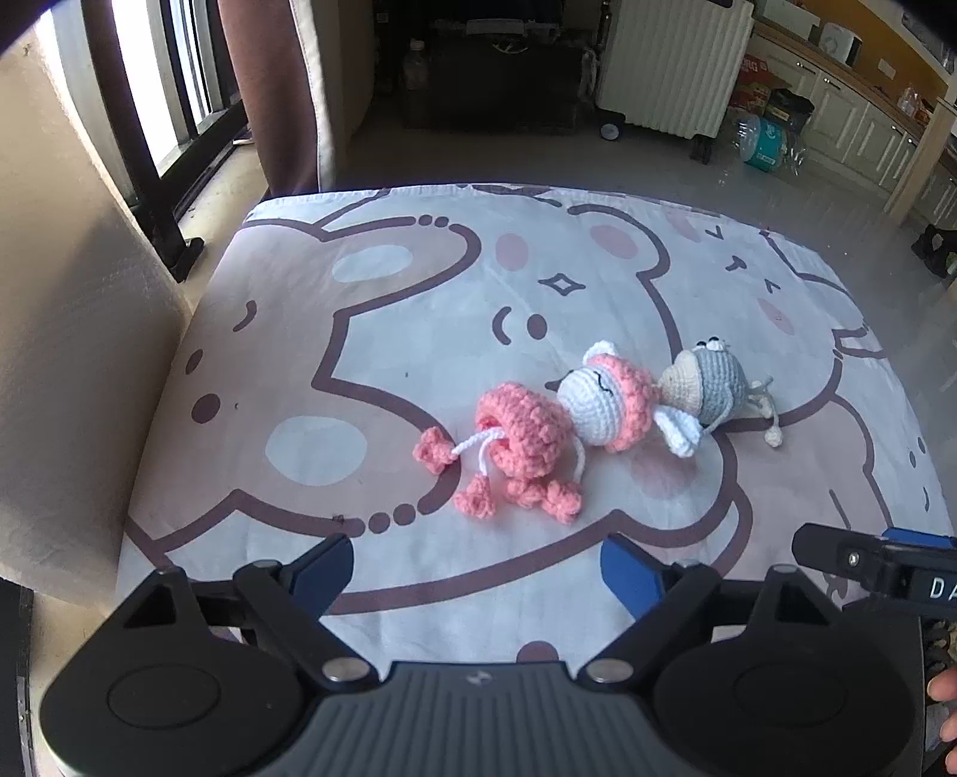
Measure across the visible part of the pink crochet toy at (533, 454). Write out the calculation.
Actual size ~ 12.3 cm
Edge pixels: (453, 499), (656, 386)
Size in the image = sqrt((656 - 453)**2 + (499 - 386)**2) = 232 px
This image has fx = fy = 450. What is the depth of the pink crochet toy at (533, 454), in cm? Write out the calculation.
Depth = focal length * actual size / size in the image = 450 * 12.3 / 232 = 23.9 cm
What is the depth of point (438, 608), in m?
0.207
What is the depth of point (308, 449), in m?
0.248
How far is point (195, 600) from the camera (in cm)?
7.3
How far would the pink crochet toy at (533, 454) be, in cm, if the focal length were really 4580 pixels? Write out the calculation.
Depth = focal length * actual size / size in the image = 4580 * 12.3 / 232 = 242.8 cm
